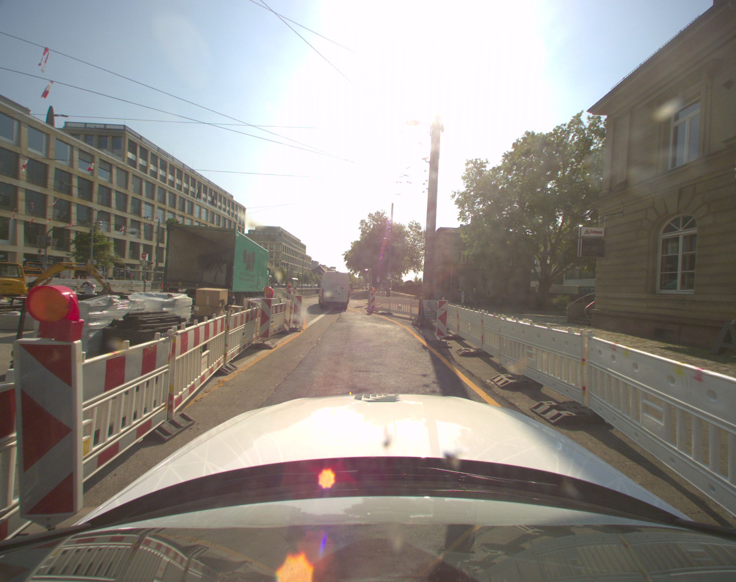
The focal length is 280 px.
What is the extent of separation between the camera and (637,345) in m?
8.61

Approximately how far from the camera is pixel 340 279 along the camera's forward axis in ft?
61.7

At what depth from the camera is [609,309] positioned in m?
12.0

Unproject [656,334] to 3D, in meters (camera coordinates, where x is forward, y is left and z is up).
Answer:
(9.96, -10.27, -1.59)

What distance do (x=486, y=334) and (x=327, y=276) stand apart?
531 inches

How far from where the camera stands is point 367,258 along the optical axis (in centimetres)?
5284

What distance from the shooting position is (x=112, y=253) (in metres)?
35.1

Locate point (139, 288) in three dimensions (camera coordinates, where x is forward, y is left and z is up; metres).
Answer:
(28.42, 24.11, 0.13)

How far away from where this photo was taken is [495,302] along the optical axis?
1564 inches

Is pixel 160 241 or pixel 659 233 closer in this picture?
pixel 659 233

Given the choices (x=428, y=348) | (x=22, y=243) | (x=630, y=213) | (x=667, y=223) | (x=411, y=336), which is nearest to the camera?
(x=428, y=348)

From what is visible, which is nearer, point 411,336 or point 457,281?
point 411,336

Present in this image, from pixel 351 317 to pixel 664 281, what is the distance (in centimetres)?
1273

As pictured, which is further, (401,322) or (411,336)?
(401,322)

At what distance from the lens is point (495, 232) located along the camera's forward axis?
31.5 m

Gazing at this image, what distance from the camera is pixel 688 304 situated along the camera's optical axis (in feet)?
29.6

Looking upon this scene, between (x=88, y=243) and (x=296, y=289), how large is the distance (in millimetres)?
29057

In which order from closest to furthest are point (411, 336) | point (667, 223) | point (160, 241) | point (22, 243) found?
point (411, 336) < point (667, 223) < point (22, 243) < point (160, 241)

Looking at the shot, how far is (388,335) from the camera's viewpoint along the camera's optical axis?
29.5 ft

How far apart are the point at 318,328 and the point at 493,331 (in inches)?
261

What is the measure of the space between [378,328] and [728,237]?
35.5ft

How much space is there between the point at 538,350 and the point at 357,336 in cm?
540

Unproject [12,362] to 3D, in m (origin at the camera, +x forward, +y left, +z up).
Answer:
(5.07, 6.64, -1.32)
